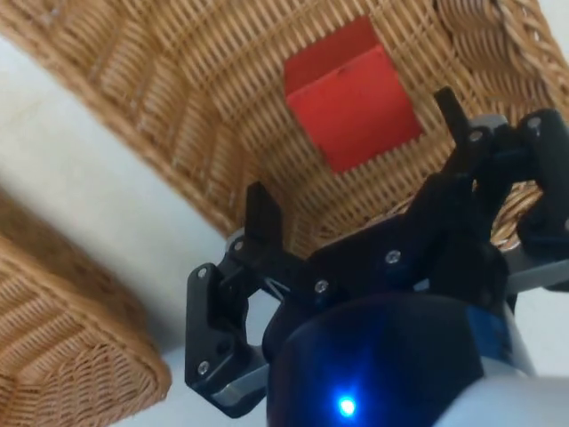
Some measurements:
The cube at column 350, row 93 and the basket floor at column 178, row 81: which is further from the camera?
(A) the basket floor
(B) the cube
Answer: (A) the basket floor
